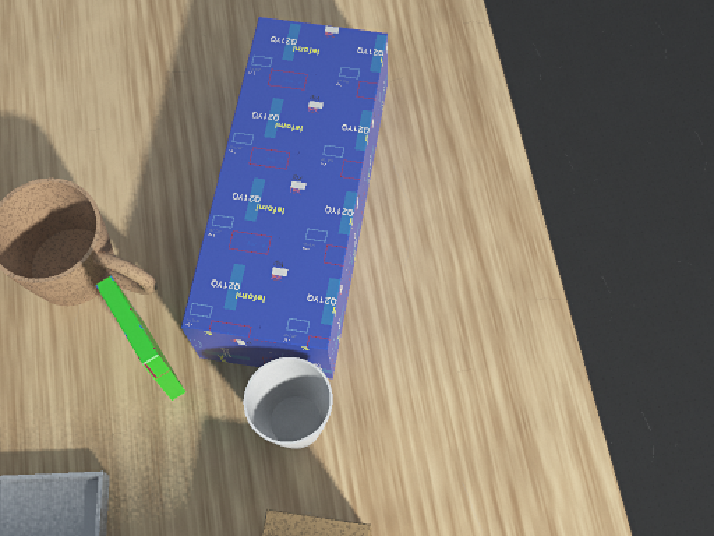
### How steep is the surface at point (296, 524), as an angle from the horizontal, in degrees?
0

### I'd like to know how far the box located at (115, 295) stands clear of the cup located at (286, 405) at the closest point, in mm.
53

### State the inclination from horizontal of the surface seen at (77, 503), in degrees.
0

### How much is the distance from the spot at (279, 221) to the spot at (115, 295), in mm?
119

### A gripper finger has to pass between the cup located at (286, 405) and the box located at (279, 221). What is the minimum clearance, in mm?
7

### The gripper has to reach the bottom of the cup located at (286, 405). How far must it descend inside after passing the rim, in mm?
58

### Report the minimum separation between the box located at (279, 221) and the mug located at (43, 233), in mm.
33

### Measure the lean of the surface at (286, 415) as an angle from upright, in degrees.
90

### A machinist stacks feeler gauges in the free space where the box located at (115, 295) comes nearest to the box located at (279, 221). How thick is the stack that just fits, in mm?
20

